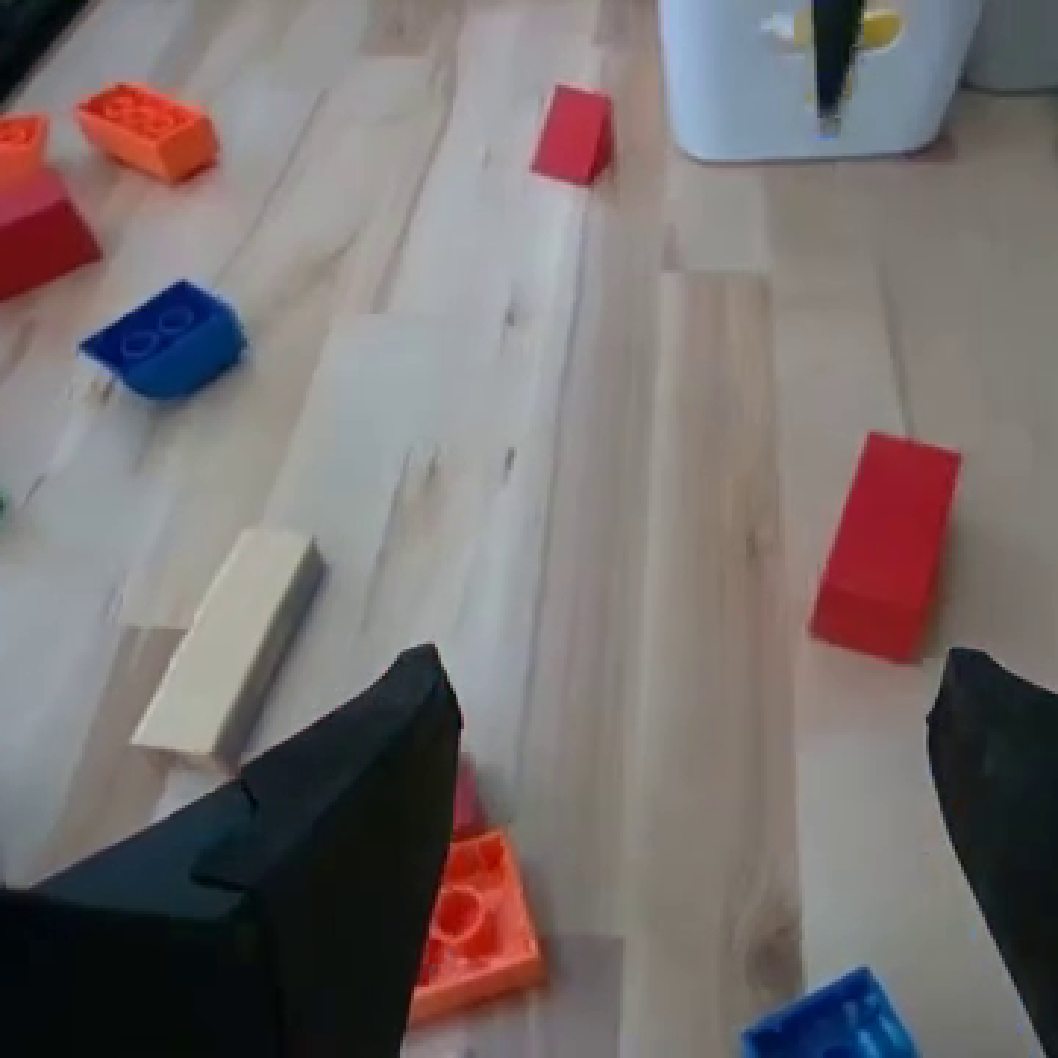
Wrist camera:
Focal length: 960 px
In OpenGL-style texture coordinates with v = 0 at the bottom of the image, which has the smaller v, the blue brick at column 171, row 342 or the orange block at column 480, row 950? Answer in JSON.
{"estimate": "the orange block"}

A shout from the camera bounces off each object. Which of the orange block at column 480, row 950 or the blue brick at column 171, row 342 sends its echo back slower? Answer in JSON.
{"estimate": "the blue brick"}

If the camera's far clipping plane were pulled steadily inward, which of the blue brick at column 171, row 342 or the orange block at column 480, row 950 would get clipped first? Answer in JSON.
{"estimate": "the blue brick"}

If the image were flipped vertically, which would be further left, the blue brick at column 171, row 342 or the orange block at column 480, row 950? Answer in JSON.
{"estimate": "the blue brick"}

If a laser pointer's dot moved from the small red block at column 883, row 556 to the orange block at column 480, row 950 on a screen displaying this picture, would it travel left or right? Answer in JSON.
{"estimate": "left"}

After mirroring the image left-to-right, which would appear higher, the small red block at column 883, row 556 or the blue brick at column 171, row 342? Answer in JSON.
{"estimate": "the blue brick"}

